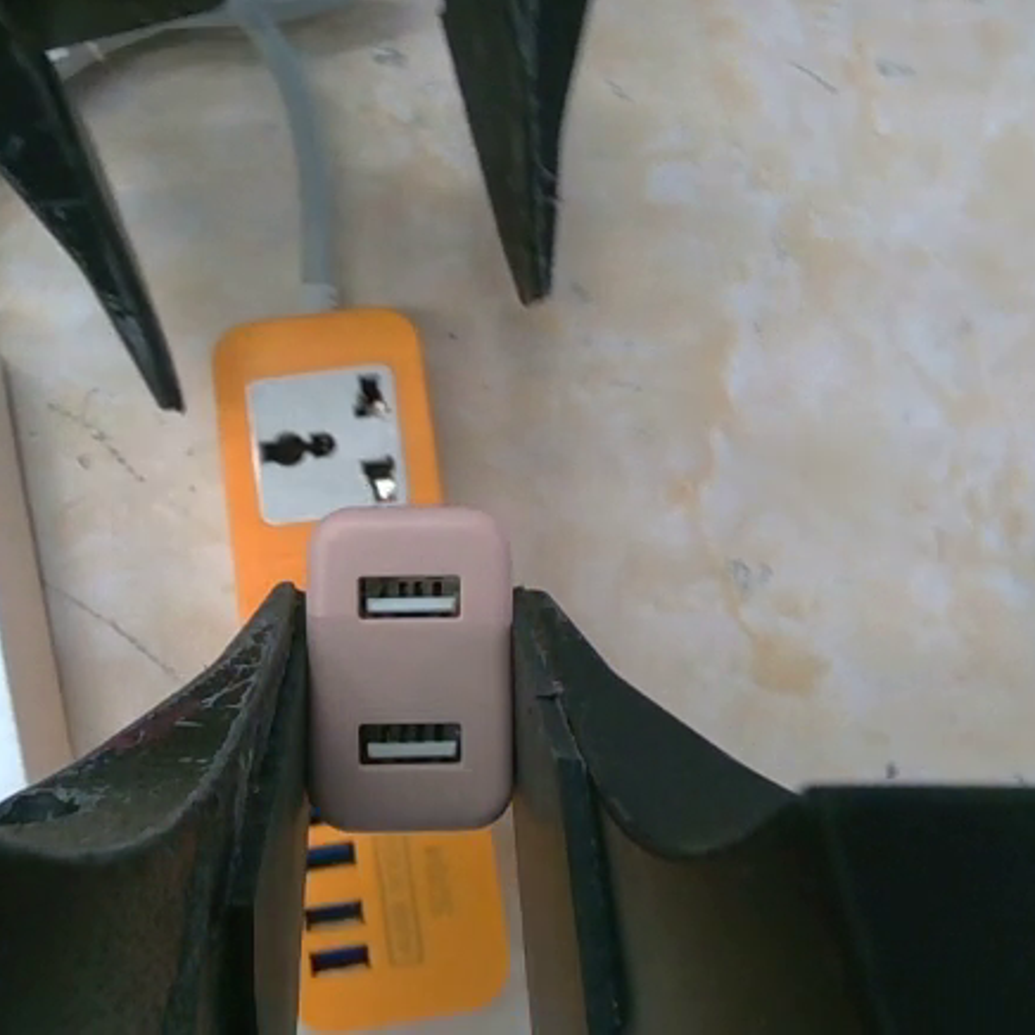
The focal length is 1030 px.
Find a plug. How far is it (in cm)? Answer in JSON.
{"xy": [407, 566], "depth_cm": 12.6}
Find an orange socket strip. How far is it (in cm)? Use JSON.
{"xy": [407, 934], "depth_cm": 22.1}
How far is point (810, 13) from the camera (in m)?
0.295
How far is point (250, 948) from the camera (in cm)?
7.7
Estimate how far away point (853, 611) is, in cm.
26.9
